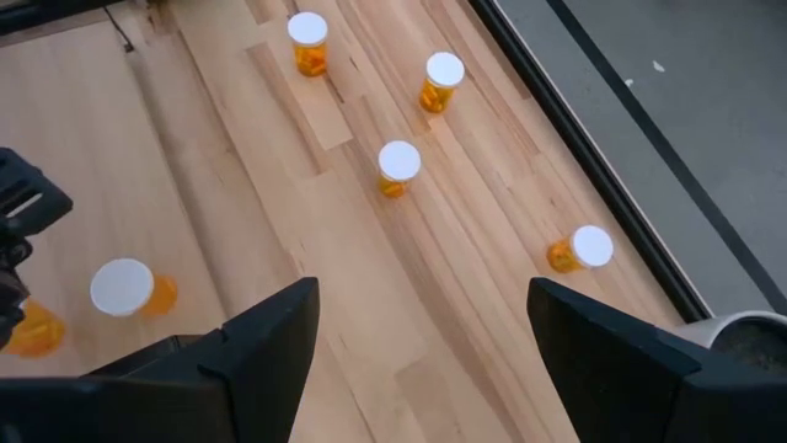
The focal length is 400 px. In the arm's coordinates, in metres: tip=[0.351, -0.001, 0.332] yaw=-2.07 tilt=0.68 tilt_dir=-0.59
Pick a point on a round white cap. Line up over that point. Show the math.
Round white cap: at (308, 25)
Where the gripper would land: (377, 338)
Offset right in the image ≈ -0.091 m
Offset up in the image ≈ 0.346 m
Image right, in the arm's axes = (cos(yaw), sin(yaw)) = (cos(-2.07), sin(-2.07)) = (-0.479, -0.878)
Image up, in the arm's axes = (-sin(yaw), cos(yaw)) = (0.878, -0.479)
Move = offset right × image right + offset up × image up = -0.091 × (-0.479, -0.878) + 0.346 × (0.878, -0.479) = (0.347, -0.086) m
Goal = tip + move = (0.351, -0.001) + (0.347, -0.086) = (0.698, -0.087) m
Length of the move = √(0.347² + (-0.086)²) = 0.357 m
Lined up before the move (within 0.02 m)? 0.357 ≥ 0.02, so no
